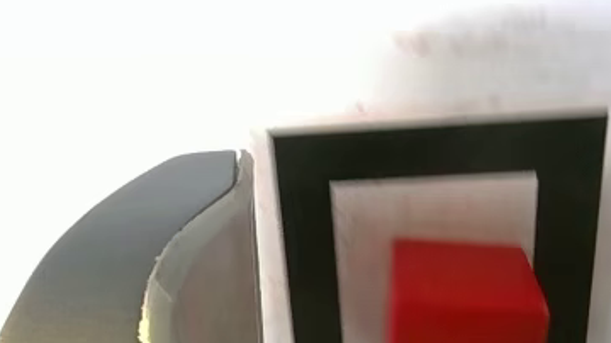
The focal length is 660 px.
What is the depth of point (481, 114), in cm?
19.3
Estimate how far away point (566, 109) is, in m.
0.188
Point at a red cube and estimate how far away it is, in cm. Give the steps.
Location: (465, 301)
Edge pixels: (389, 328), (544, 339)
Size in pixels = sqrt((544 - 389)^2 + (339 - 328)^2) = 155 px
Actual size ≈ 4.1 cm
Depth = focal length * actual size / size in pixels = 660 * 4.1 / 155 = 17.5 cm
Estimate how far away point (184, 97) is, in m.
0.208
